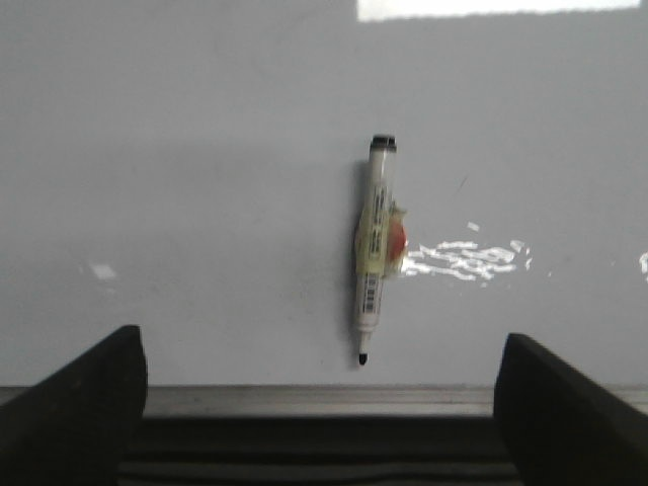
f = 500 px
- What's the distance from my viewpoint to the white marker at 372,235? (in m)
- The camera is 0.285 meters from the white marker at 372,235.
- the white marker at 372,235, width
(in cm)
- 1.8 centimeters wide.
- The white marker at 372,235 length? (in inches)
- About 5.3 inches, I think.
